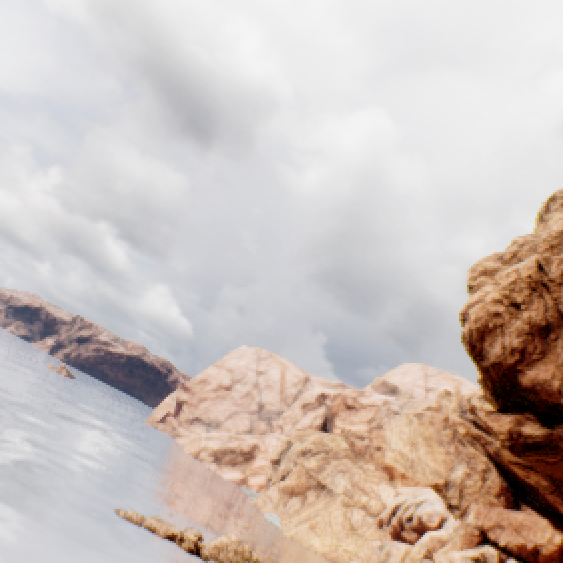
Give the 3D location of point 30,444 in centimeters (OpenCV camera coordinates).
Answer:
(-2490, 1593, 6037)

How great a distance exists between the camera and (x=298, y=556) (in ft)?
254

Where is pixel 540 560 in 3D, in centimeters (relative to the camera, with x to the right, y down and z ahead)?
(2626, 2917, 7315)

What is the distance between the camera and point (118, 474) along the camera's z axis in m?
68.8

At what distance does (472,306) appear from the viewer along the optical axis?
154 ft

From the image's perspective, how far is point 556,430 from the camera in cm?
4075

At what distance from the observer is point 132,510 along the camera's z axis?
56426 millimetres

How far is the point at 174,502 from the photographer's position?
70.0 metres

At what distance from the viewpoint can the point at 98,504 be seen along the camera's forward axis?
52250 millimetres

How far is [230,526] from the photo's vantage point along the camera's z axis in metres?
73.3

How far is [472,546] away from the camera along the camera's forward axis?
73.5 m

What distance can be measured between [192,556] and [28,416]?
3268 cm

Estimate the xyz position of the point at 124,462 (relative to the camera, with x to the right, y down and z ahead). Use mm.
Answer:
(-19913, 22236, 77771)
